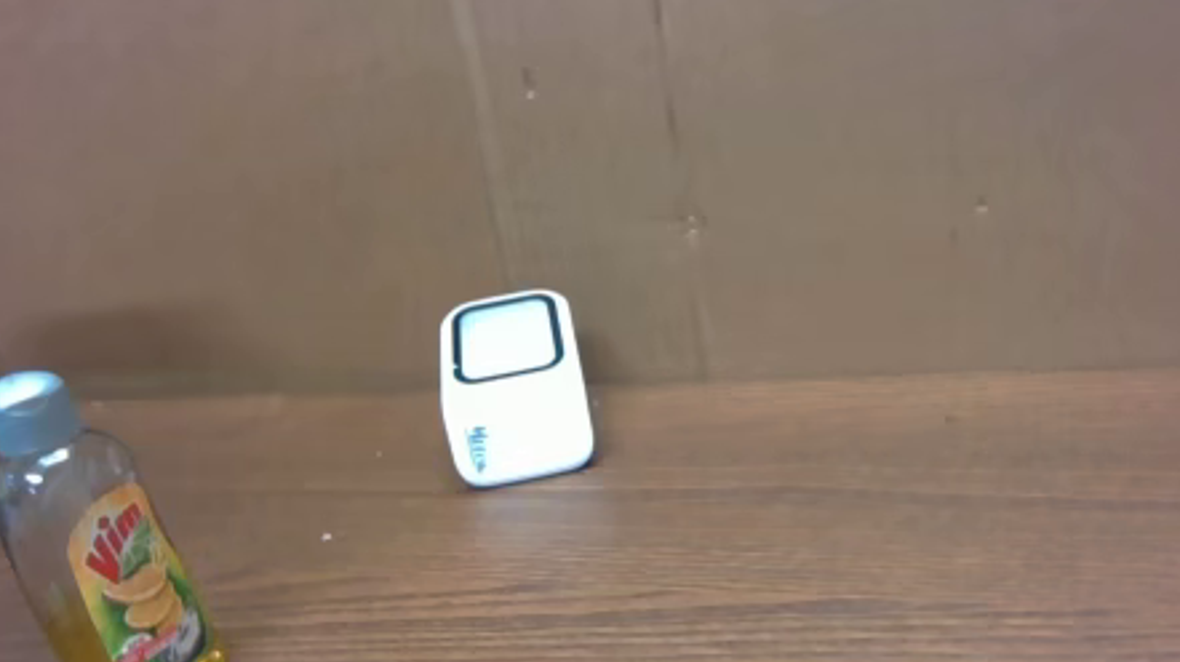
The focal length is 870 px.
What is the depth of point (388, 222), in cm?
68.3
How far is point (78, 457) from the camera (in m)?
0.364
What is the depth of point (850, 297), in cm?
59.8
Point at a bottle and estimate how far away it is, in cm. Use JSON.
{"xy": [97, 564], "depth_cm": 36.6}
